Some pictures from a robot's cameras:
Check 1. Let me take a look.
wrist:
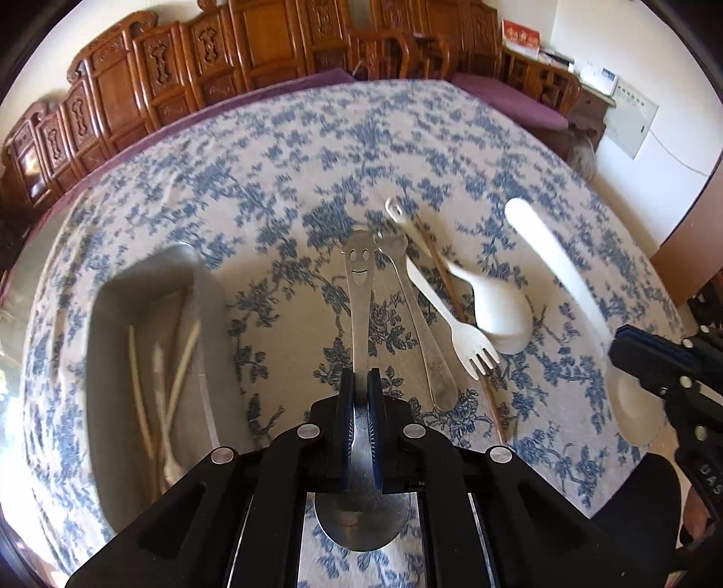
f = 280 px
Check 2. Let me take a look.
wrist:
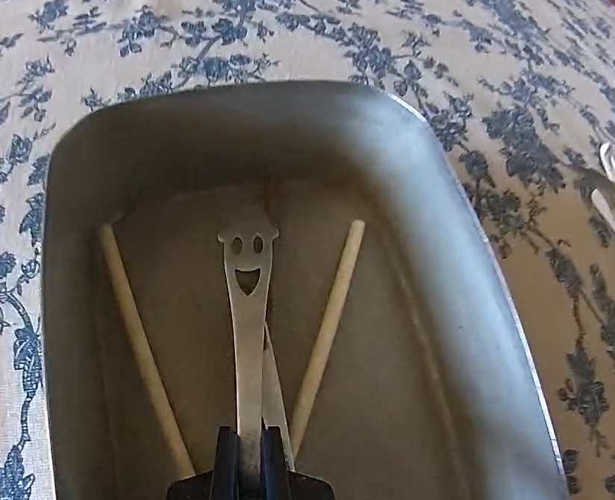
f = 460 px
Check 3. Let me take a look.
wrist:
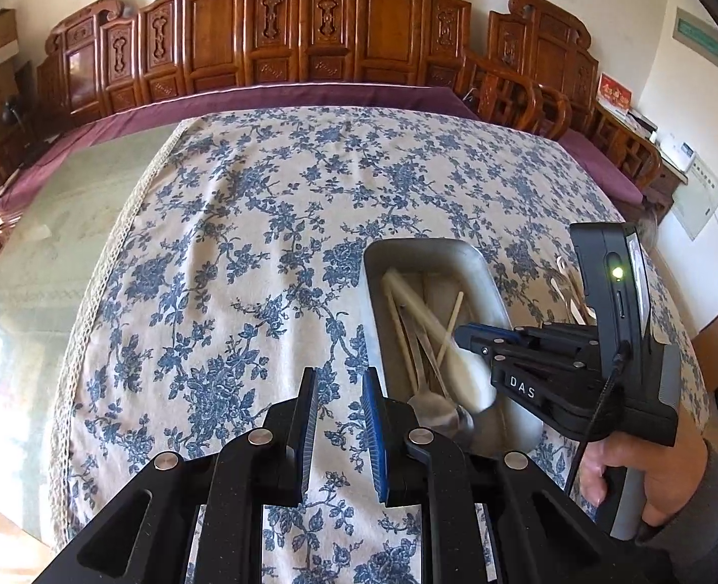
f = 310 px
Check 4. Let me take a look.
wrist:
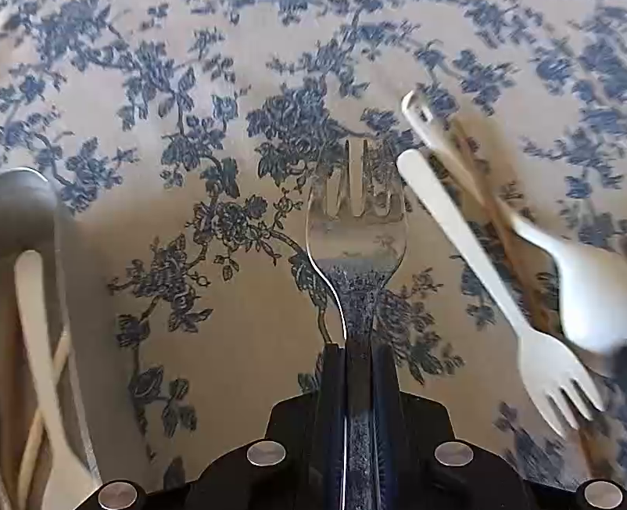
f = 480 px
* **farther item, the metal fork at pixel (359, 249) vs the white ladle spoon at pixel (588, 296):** the white ladle spoon
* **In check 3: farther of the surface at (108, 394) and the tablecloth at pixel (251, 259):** the tablecloth at pixel (251, 259)
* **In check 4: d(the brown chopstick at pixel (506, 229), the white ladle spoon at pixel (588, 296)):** 5 centimetres
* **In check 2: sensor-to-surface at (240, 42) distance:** 25 centimetres
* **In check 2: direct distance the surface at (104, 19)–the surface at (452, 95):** 22 centimetres
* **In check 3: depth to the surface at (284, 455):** 8 centimetres
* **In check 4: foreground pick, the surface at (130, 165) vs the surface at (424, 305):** the surface at (424, 305)
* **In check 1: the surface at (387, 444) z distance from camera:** 7 centimetres
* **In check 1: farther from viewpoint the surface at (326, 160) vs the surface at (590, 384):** the surface at (326, 160)
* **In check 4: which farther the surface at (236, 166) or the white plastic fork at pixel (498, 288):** the surface at (236, 166)
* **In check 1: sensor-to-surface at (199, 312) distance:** 15 centimetres
